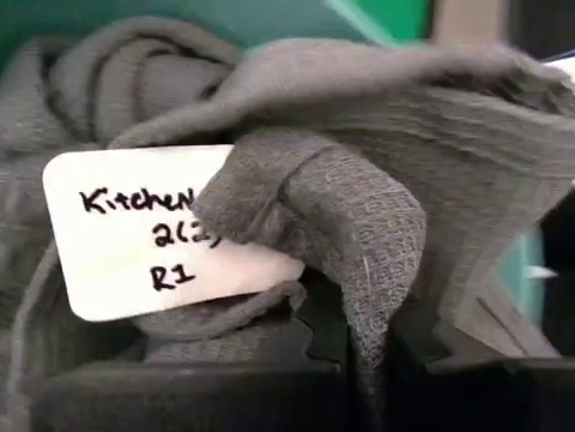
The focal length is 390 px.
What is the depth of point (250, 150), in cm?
9.4
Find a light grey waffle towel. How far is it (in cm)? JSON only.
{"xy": [381, 133], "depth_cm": 10.7}
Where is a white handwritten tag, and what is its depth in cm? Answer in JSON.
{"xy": [147, 264], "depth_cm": 9.2}
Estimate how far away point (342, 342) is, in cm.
6.4
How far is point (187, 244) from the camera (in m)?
0.095
